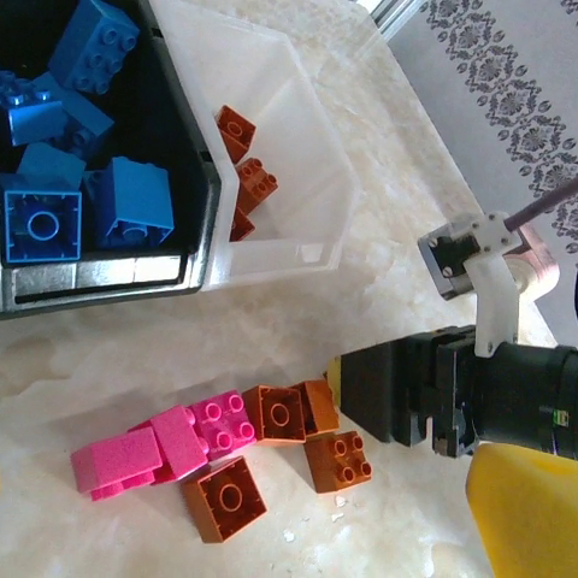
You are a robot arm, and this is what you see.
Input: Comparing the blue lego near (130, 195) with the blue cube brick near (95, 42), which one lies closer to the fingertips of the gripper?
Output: The blue lego
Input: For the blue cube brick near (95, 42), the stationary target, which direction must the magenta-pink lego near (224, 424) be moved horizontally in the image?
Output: Left
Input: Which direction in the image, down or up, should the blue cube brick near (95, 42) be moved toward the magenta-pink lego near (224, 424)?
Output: Down
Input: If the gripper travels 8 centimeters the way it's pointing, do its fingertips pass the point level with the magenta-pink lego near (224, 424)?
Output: No
